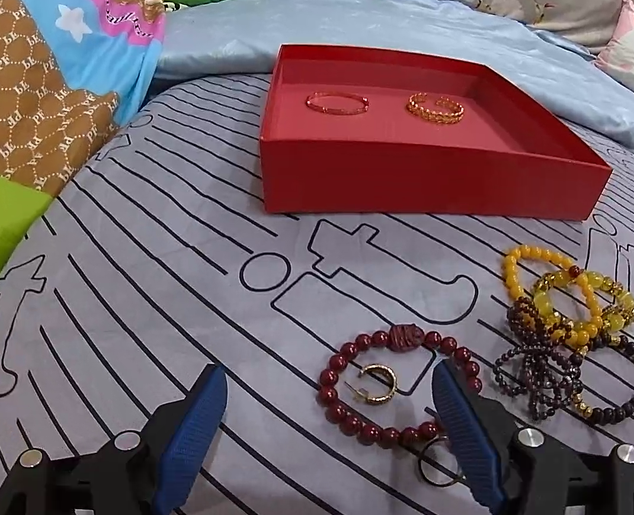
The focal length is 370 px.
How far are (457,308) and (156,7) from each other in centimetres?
67.6

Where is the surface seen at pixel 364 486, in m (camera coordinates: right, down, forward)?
(0.017, 0.082, 0.112)

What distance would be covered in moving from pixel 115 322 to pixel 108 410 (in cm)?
4.5

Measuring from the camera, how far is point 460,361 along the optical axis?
0.148 meters

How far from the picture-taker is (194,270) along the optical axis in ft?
0.591

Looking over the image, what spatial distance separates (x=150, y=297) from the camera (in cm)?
16.6

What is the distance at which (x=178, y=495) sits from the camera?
0.224 feet

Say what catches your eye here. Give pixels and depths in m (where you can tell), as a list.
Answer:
- grey striped sheet (149, 312): 0.160 m
- gold hoop earring (374, 384)
- dark red bead bracelet (326, 389)
- red box (421, 182): 0.199 m

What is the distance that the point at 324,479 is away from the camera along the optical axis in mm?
114

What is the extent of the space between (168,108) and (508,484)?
0.386 m

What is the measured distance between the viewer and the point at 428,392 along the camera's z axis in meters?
0.139

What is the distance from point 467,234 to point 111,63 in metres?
0.428

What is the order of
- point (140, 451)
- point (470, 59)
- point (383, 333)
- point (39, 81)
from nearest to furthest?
1. point (140, 451)
2. point (383, 333)
3. point (39, 81)
4. point (470, 59)

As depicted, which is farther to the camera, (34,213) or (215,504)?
(34,213)

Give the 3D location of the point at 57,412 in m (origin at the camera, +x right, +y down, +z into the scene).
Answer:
(-0.115, 0.066, 0.119)

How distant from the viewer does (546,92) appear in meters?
0.376

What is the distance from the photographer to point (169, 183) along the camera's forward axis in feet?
0.766

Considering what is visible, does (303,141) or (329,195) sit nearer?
(303,141)
